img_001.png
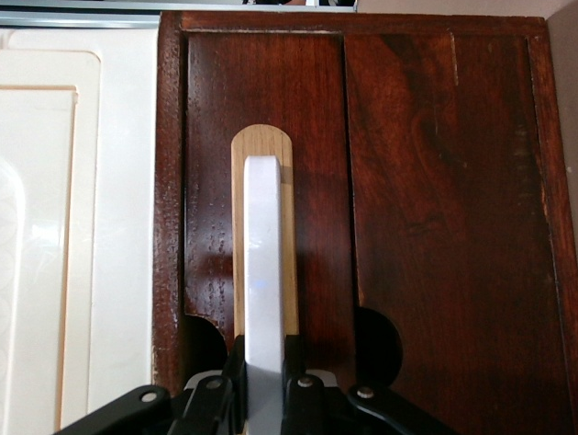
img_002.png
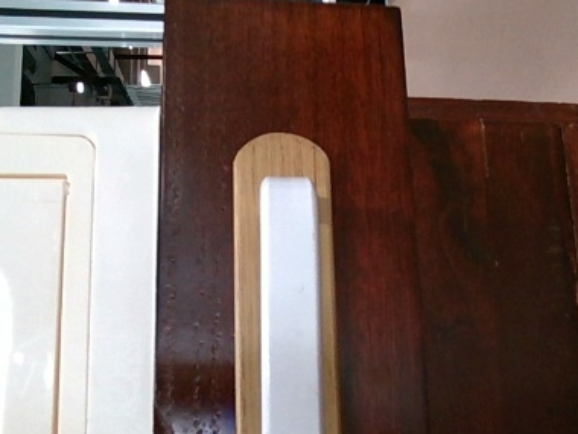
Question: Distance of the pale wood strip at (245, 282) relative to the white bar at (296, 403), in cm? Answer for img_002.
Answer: About 4.4 centimetres.

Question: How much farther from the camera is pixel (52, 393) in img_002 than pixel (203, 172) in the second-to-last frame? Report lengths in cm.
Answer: 7.7 centimetres.

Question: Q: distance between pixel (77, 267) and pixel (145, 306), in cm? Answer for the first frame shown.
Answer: About 3.8 centimetres.

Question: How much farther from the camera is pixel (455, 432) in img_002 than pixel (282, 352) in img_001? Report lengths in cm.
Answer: 11.8 centimetres.

